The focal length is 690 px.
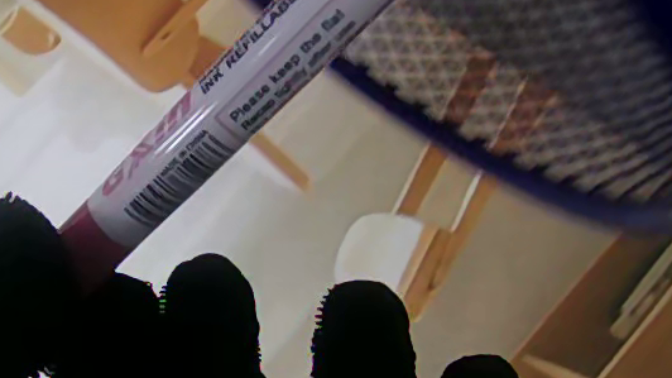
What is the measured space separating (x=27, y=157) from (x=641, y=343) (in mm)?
321

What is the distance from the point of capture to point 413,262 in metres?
0.350

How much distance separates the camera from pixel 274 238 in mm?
353

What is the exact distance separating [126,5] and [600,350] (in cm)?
30.5

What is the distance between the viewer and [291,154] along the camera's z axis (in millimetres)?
369

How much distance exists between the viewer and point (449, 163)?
1.214 feet

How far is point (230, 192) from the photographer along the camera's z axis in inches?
14.23

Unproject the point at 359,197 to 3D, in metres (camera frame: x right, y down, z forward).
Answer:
(0.010, 0.006, 0.363)

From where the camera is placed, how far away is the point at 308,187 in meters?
0.364

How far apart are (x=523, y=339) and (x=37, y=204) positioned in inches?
10.10

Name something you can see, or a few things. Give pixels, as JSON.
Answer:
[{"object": "pink-and-white marker", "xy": [286, 25]}]

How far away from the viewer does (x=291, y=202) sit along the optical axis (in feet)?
1.182

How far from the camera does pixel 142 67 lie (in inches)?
15.08

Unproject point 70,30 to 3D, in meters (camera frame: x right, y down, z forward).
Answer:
(-0.153, -0.091, 0.394)

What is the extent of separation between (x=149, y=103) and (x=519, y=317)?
21.9cm
